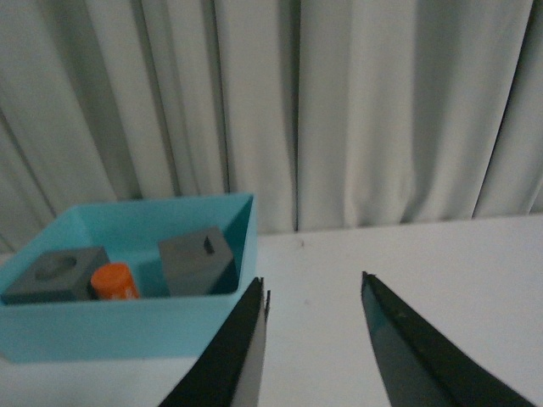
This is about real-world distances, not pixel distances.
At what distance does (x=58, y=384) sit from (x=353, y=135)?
1.652 feet

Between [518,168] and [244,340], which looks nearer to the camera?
[244,340]

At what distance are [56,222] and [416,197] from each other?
60.0 cm

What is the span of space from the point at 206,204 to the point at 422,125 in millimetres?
366

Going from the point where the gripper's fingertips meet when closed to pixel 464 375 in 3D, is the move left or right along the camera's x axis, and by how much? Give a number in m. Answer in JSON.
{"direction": "right", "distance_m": 0.028}

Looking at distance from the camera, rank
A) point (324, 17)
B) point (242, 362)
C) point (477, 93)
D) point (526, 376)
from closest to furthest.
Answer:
point (242, 362) → point (526, 376) → point (324, 17) → point (477, 93)

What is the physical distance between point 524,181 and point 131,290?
25.24 inches

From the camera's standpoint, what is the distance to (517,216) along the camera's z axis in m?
0.611

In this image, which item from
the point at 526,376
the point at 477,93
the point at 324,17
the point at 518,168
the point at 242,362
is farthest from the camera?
the point at 518,168

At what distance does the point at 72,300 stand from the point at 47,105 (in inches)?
11.19

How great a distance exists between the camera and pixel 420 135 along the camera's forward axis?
1.766ft

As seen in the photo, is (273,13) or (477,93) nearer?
(273,13)

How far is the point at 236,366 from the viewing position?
2.58 inches

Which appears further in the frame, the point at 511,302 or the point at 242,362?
the point at 511,302

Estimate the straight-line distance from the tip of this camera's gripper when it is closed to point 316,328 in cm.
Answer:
35.8

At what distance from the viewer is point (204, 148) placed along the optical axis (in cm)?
51.9

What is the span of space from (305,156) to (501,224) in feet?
1.234

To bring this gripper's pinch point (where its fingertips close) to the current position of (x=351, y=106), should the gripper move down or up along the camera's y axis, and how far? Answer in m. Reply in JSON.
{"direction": "up", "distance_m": 0.168}

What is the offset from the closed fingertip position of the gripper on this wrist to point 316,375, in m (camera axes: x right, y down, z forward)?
(0.042, 0.164, 0.274)

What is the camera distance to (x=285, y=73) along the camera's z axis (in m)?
0.483

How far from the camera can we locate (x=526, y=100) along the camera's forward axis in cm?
48.9

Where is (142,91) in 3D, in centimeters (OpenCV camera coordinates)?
(-18.4, -16.5, 47.8)

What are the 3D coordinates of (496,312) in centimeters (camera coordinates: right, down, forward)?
(29.0, 13.6, 43.2)

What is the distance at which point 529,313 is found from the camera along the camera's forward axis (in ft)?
1.400

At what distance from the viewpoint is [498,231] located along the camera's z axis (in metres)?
0.576

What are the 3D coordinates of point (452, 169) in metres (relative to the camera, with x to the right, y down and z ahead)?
(0.299, -0.064, 0.557)

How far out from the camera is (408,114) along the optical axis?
519mm
